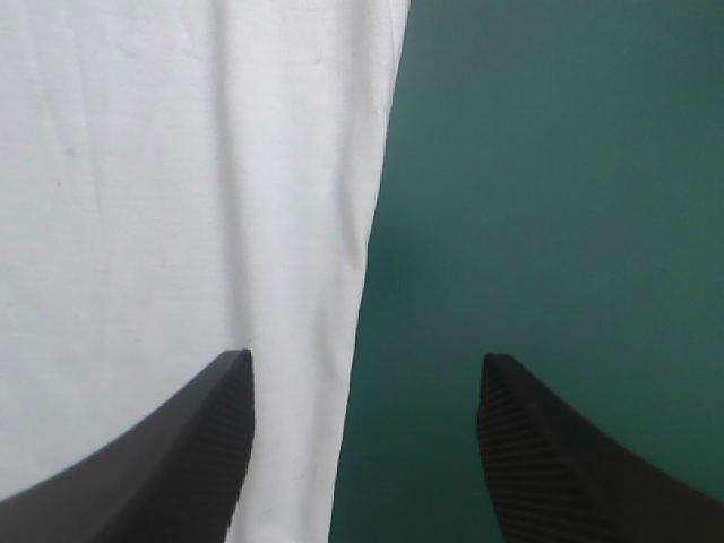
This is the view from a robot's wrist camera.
Q1. Which is nearest the camera out of point [141, 223] and point [223, 497]?
A1. point [223, 497]

